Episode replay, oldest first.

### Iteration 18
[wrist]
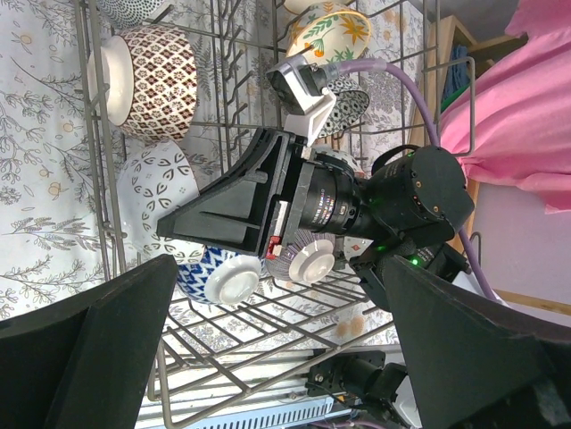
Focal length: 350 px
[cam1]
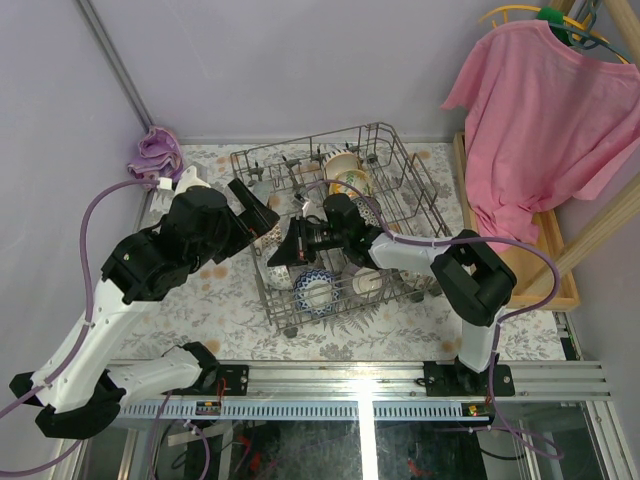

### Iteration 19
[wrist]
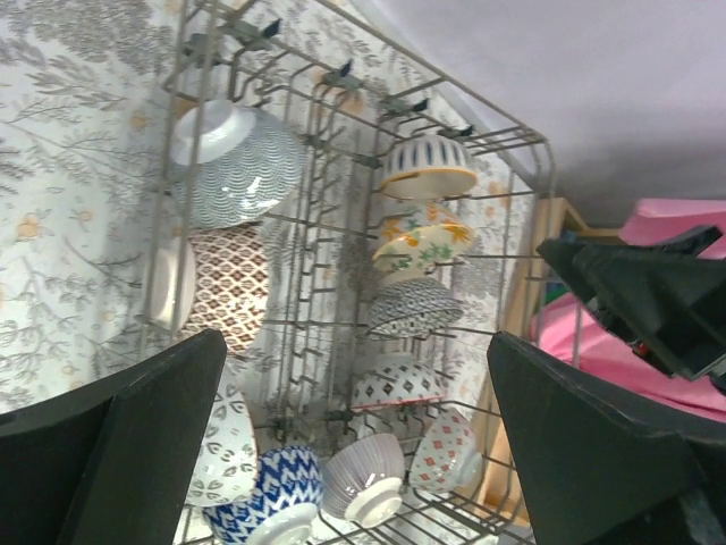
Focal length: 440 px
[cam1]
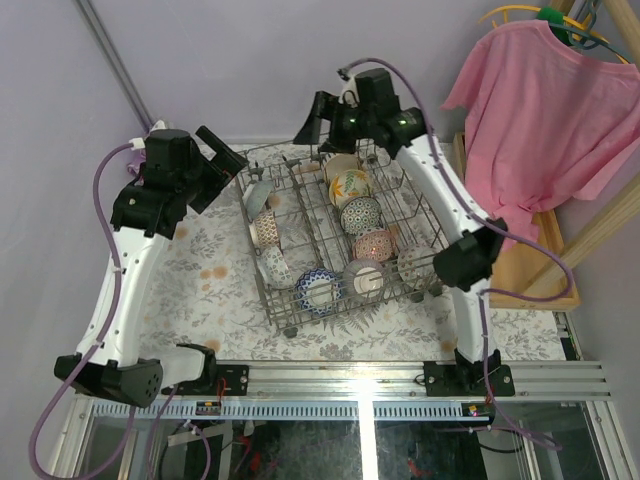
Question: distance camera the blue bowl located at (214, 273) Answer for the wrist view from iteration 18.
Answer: around 0.356m

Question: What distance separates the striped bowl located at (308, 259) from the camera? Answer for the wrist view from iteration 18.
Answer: around 0.437m

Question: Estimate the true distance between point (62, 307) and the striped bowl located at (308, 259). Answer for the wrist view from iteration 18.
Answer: around 0.356m

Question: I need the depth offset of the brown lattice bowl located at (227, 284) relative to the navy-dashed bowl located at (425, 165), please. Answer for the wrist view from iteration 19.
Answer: around -0.146m

